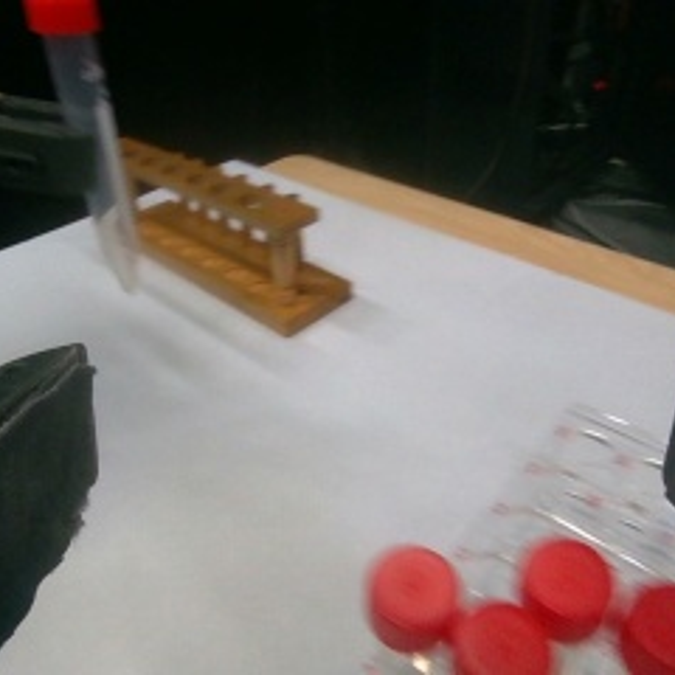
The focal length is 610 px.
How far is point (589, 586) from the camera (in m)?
0.133
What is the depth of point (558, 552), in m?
0.139
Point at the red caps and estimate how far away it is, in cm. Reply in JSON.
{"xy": [549, 603], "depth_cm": 13.1}
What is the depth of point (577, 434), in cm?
24.3
